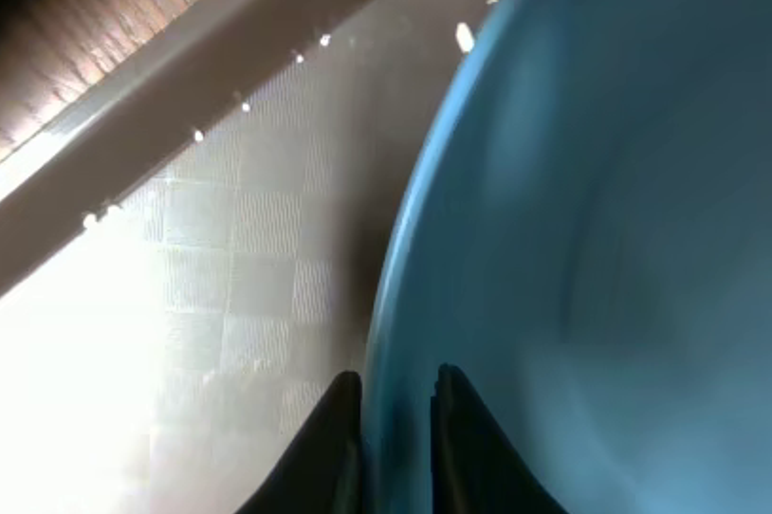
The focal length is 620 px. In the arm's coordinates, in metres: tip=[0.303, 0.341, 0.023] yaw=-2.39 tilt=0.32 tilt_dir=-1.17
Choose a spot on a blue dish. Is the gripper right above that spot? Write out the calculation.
Blue dish: at (693, 264)
Spot straight below the gripper: (370, 353)
Error right in the picture ≈ 0.059 m
Error up in the picture ≈ 0.020 m
Picture right, in the arm's axes = (cos(yaw), sin(yaw)) = (cos(-2.39), sin(-2.39)) = (-0.731, -0.683)
Picture up, in the arm's axes = (-sin(yaw), cos(yaw)) = (0.683, -0.731)
Move = error right × picture right + error up × picture up = 0.059 × (-0.731, -0.683) + 0.020 × (0.683, -0.731) = (-0.029, -0.055) m
Target = tip + move = (0.303, 0.341) + (-0.029, -0.055) = (0.274, 0.286) m
Distance to move = √((-0.029)² + (-0.055)²) = 0.062 m
Lined up (within 0.02 m)? 0.062 ≥ 0.02, so no
